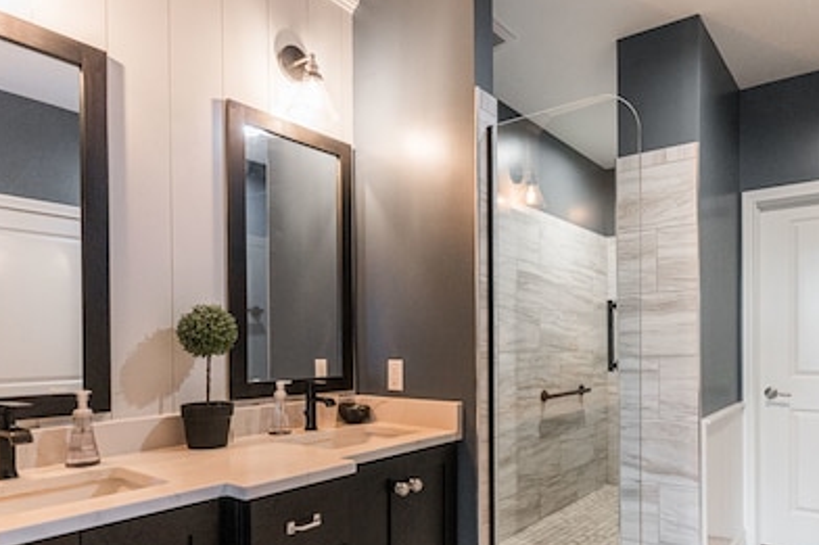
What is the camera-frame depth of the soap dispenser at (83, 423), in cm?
150.7
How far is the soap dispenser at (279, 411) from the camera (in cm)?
203.9
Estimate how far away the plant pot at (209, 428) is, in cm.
175.9
